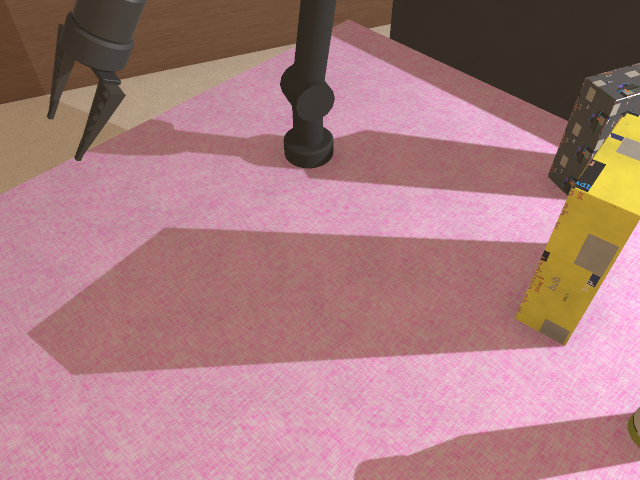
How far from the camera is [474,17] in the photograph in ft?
3.997

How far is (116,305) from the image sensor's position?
0.744m

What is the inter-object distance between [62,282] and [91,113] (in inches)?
9.39

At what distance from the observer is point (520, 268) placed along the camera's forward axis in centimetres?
77.8

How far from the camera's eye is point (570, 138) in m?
0.830

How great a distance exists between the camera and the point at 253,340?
0.706 m

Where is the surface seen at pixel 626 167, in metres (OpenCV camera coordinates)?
(0.311, -0.073, 0.572)

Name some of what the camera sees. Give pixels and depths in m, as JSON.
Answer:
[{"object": "box", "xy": [587, 235], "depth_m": 0.576}]

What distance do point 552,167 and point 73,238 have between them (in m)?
0.736

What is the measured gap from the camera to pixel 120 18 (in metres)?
0.629

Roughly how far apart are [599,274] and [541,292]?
8.1 centimetres

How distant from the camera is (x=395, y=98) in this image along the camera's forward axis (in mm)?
1053

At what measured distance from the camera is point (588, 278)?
1.996 ft

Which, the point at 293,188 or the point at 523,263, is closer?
the point at 523,263

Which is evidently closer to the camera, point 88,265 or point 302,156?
point 88,265

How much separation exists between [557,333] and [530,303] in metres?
0.050

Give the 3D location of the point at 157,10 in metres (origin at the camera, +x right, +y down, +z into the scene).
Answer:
(-0.727, -1.027, 2.525)

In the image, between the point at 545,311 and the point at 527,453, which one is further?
the point at 545,311
